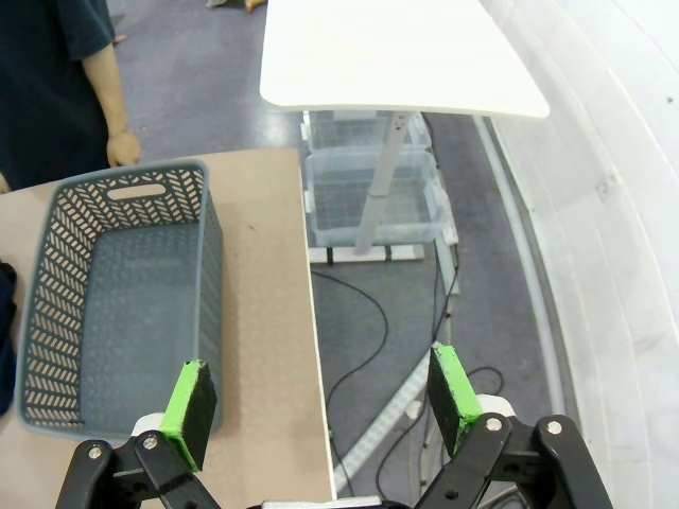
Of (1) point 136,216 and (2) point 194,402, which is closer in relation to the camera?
(2) point 194,402

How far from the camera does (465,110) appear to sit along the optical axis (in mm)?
661

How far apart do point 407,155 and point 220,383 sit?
1.350 m

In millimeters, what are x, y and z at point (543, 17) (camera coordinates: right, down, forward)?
(824, -998, 1168)

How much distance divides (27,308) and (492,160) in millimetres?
1859

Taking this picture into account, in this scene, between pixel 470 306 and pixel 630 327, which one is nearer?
pixel 630 327

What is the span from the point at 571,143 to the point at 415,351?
0.963 meters

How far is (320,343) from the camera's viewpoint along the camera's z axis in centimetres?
133.8

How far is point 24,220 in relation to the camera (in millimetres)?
502

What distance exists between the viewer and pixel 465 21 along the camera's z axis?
797 millimetres

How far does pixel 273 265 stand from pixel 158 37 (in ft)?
8.005

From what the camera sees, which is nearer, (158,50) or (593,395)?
(593,395)

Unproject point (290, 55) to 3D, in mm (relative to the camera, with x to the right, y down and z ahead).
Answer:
(-98, -415, 685)

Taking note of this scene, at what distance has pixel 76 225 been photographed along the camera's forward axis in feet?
1.449

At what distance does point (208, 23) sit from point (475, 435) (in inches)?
108.68

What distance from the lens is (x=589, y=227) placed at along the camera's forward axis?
3.764ft

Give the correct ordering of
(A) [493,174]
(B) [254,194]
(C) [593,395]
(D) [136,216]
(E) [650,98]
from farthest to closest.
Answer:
(A) [493,174] → (C) [593,395] → (E) [650,98] → (B) [254,194] → (D) [136,216]

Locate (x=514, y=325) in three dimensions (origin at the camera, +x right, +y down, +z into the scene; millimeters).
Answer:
(688, 238, 1404)

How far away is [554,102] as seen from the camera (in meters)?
1.246

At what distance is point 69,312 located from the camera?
1.352 feet

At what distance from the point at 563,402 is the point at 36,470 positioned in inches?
62.34

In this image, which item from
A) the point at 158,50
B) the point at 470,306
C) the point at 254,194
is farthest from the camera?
the point at 158,50

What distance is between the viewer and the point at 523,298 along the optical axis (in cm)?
145.1
